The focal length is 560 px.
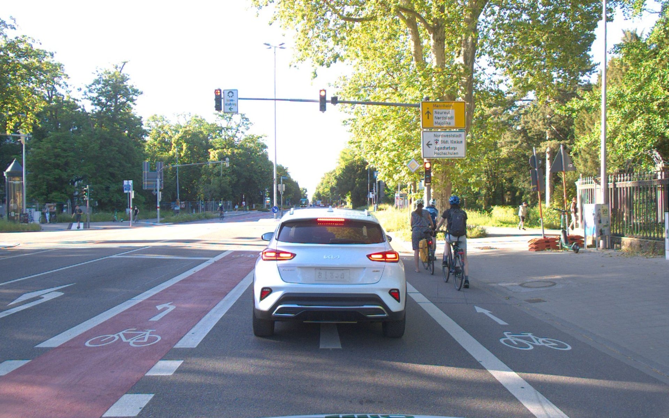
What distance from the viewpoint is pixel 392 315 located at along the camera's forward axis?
6.11m

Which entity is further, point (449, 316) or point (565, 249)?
point (565, 249)

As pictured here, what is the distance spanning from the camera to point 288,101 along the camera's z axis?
22.7m

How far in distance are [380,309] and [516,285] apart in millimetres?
5921

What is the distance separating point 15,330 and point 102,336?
1.20 metres

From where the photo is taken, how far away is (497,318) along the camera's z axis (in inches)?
314

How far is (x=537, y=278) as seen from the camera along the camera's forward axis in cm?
1163

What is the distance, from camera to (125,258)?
15.7m

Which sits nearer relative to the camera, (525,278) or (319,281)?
(319,281)

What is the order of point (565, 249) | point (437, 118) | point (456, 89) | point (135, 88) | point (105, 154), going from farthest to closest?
point (135, 88) > point (105, 154) > point (456, 89) > point (437, 118) > point (565, 249)

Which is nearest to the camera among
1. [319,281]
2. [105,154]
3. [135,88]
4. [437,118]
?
[319,281]

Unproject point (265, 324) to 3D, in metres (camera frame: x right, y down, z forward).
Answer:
(-0.82, 1.26, 6.24)

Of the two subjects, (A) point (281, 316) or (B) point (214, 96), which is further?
(B) point (214, 96)

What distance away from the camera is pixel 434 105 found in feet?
73.2

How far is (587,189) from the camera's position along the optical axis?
1813 centimetres

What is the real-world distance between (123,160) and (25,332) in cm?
6380

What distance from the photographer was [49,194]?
60443 mm

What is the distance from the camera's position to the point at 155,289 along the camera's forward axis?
1027cm

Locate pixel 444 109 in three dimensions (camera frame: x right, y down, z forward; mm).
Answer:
(4166, -3653, 22354)

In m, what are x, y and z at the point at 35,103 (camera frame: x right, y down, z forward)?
(-12.01, -3.81, 22.16)

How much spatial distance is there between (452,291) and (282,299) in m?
5.16

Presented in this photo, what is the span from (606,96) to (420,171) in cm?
1103

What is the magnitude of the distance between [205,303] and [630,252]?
1099 cm
